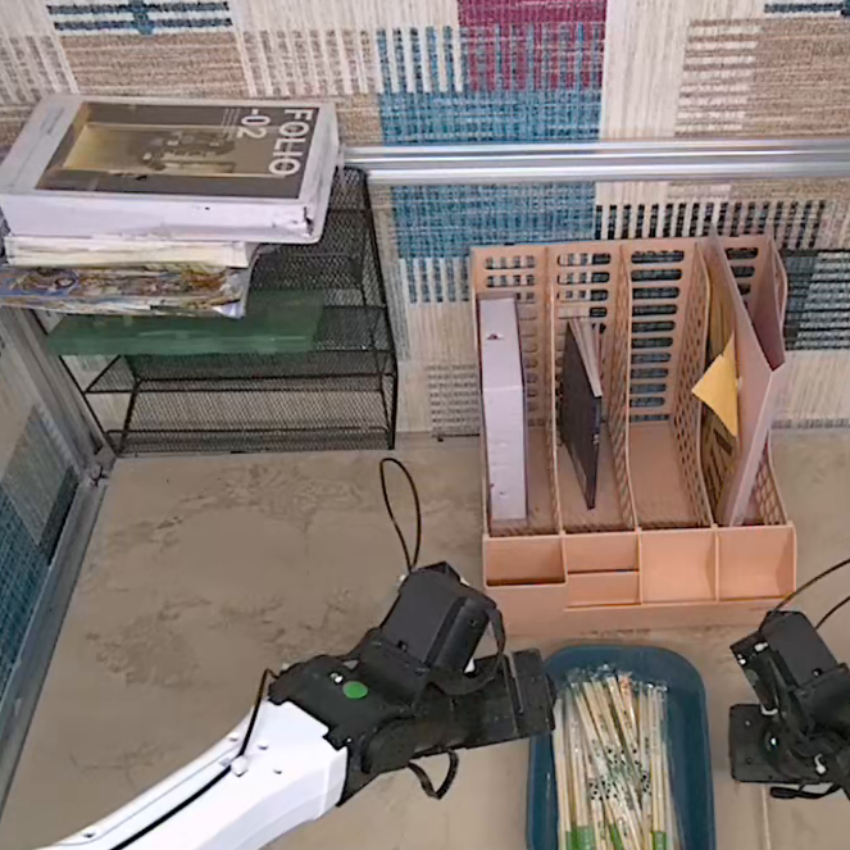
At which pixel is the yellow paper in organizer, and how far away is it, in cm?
(718, 387), 90.8 cm
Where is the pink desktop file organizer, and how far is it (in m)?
(632, 436), 1.247 m
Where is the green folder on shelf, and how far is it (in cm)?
(271, 322), 102.5 cm
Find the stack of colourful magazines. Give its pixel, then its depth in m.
(104, 280), 0.840 m
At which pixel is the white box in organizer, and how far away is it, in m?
(501, 371), 1.006 m
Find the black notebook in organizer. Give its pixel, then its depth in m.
(580, 390), 1.044 m
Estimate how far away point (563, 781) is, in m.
0.929
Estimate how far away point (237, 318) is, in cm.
83.6
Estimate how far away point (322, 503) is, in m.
1.182
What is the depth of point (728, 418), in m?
0.921
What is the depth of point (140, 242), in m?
0.837
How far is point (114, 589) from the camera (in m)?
1.113
